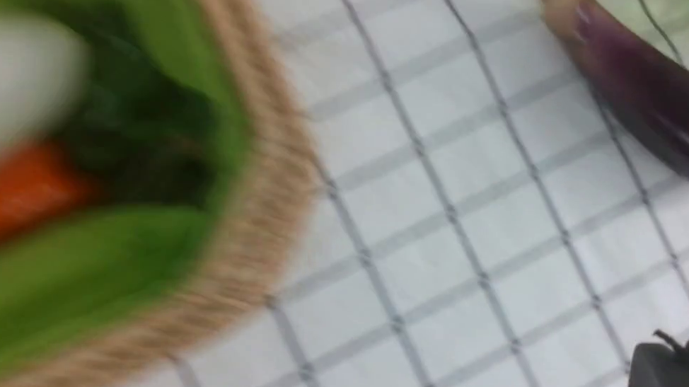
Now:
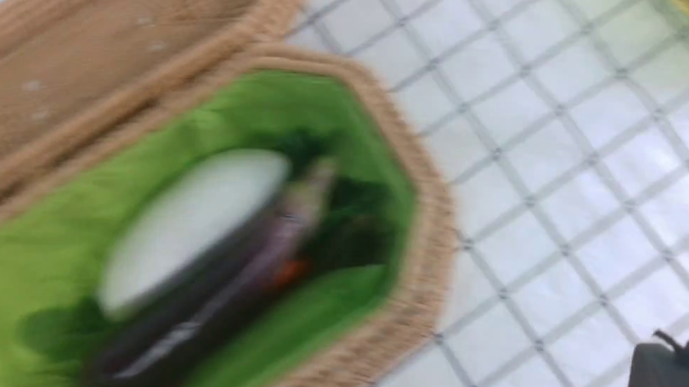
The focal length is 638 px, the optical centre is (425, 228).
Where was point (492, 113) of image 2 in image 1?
[390, 27]
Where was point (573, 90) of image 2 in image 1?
[492, 14]
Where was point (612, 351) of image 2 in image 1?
[483, 340]
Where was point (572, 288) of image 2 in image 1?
[450, 261]
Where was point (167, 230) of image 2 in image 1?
out of view
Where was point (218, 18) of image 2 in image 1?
out of view
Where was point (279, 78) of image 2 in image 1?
out of view
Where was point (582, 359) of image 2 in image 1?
[446, 346]
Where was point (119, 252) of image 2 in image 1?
out of view
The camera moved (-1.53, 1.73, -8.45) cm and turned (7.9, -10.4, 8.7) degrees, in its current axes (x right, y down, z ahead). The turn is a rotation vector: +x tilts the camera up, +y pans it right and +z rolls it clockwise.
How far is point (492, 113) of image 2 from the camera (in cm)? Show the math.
Same point in image 1: (390, 27)
Lens distortion: small
Corrected for the turn = (390, 27) rotated by (-7.9, 10.4, -8.7) degrees = (483, 118)
Disparity in x = 483 − 492 = -9 px, too small to triangulate
Depth by eye ≈ 42.5 cm
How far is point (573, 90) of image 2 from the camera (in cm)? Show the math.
Same point in image 1: (492, 14)
Lens distortion: small
Corrected for the turn = (492, 14) rotated by (-7.9, 10.4, -8.7) degrees = (581, 87)
Disparity in x = 581 − 573 = 8 px, too small to triangulate
Depth by eye ≈ 42.4 cm
